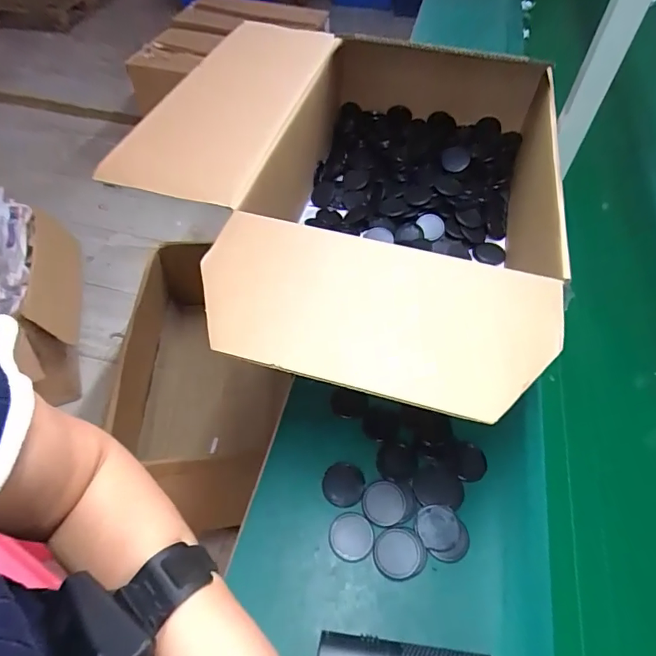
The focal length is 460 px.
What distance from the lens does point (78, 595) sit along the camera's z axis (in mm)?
274

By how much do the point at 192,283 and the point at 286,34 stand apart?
2.448ft

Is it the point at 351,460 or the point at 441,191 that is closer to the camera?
the point at 351,460

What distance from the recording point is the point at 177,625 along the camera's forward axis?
280 millimetres

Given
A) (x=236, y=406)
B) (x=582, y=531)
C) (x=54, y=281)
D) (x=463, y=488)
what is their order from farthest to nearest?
(x=54, y=281) → (x=236, y=406) → (x=582, y=531) → (x=463, y=488)

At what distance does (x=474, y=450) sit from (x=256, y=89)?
876 mm

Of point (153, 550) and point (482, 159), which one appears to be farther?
point (482, 159)

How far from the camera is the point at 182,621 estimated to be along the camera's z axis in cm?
28.1

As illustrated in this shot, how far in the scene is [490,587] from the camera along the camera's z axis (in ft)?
1.649

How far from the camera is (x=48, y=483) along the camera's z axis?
0.907ft

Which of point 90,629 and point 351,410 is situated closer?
point 90,629

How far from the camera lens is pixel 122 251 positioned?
70.54 inches

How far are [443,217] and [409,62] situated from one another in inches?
10.94

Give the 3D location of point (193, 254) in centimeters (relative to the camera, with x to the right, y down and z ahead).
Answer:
(-38.5, -20.9, 132.4)

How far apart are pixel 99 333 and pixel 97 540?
58.09 inches

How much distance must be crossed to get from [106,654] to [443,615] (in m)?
0.362

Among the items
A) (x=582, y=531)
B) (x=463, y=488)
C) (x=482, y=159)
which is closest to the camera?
(x=463, y=488)

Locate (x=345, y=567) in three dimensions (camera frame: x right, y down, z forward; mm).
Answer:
(20, 266, 513)

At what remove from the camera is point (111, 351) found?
154.7 cm

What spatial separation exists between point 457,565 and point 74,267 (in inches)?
54.78

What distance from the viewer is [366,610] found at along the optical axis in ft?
1.601

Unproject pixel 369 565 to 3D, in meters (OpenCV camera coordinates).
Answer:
(0.046, 0.264, 0.514)

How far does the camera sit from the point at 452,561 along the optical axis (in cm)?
51.8
